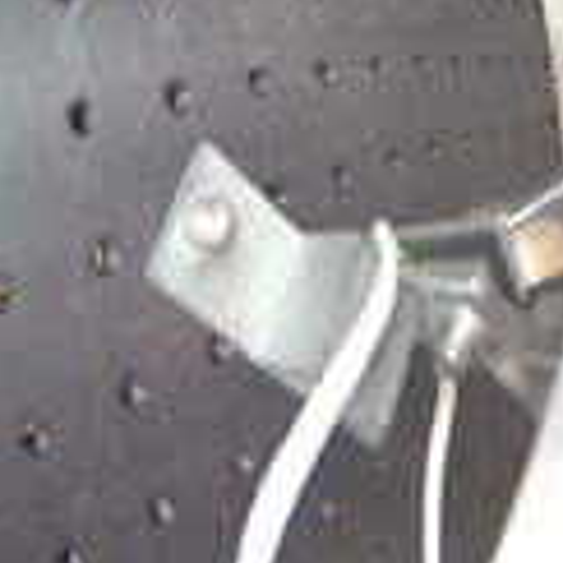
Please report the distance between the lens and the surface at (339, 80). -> 5.5 in.
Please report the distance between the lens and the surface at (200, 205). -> 4.2 in.
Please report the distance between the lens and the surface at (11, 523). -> 3.5 in.
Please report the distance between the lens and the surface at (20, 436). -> 3.7 in.
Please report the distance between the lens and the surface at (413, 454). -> 6.4 in.
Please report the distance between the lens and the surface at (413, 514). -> 6.5 in.
